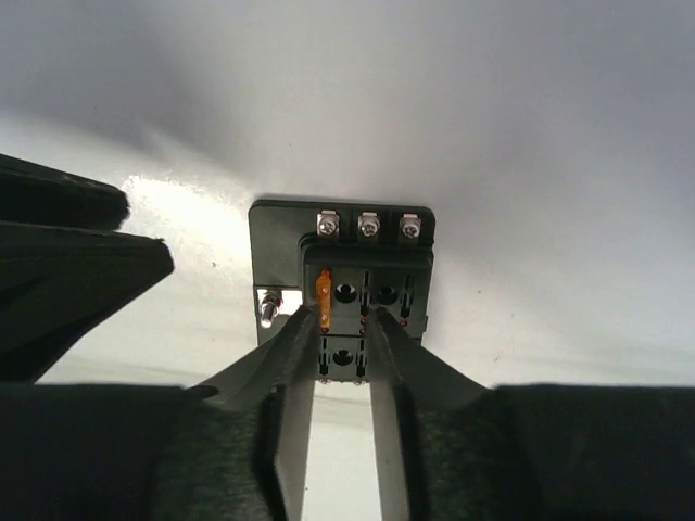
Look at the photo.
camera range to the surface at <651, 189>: 15.7 cm
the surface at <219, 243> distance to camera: 17.2 cm
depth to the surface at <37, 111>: 14.9 cm
